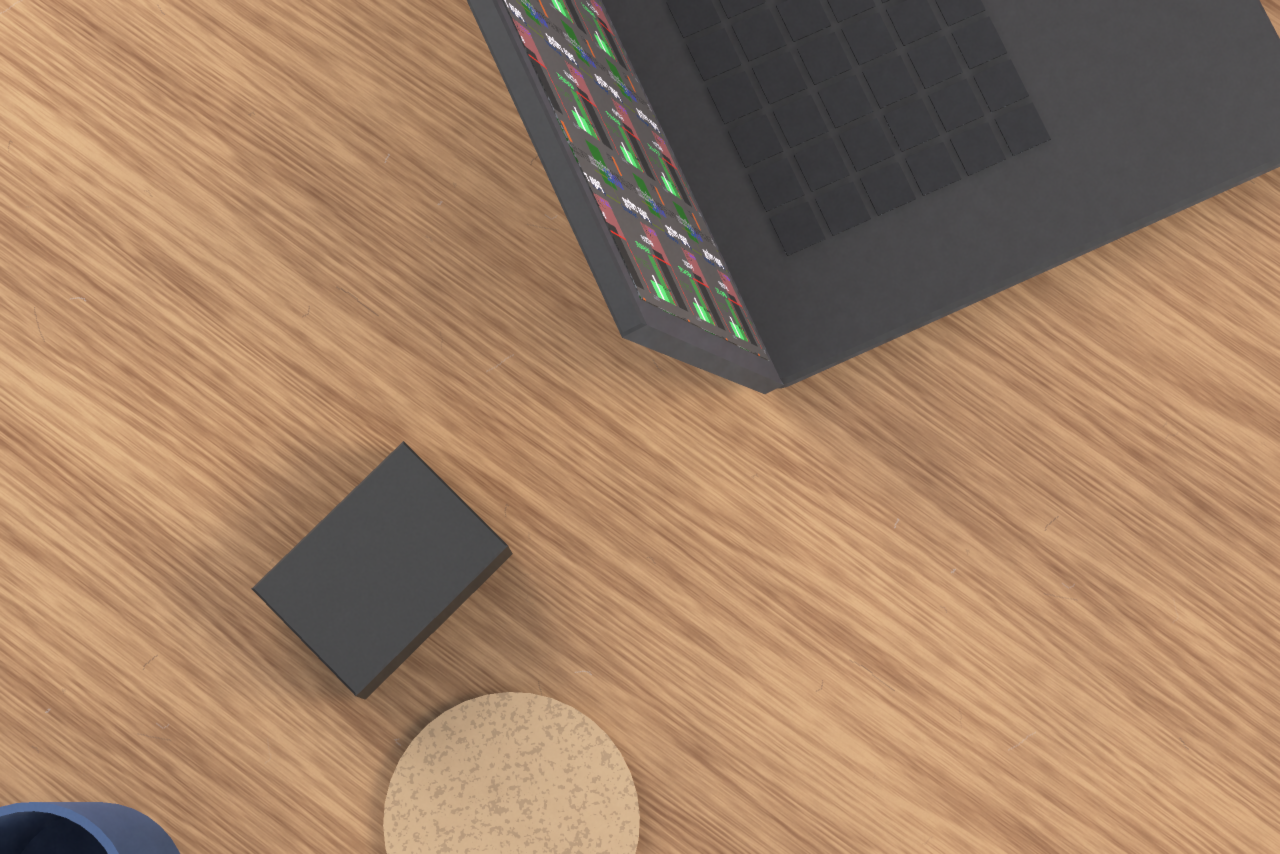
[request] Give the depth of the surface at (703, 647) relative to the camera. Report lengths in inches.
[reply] 32.0 in
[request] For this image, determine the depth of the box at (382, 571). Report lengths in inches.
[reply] 31.1 in
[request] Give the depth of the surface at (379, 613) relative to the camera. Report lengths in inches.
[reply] 31.0 in
